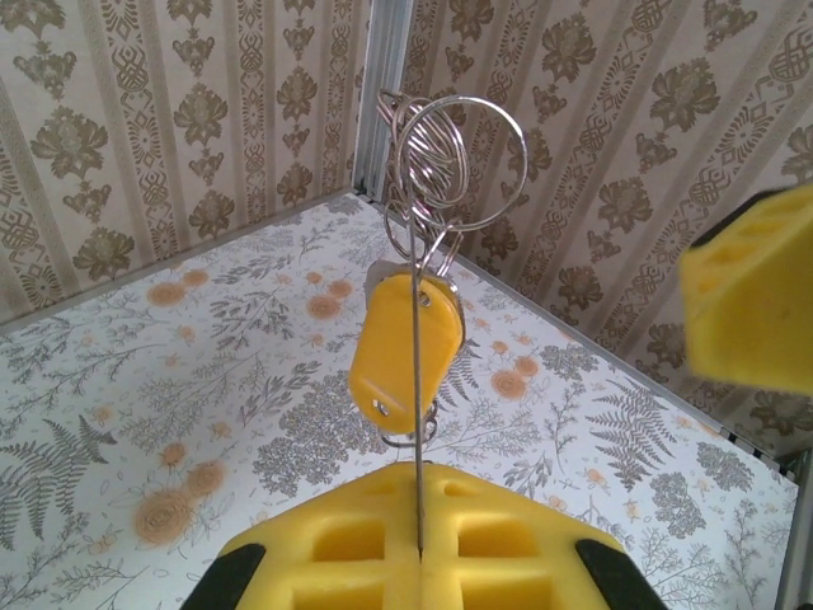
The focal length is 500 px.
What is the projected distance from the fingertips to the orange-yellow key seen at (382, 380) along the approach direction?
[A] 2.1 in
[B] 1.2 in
[B]
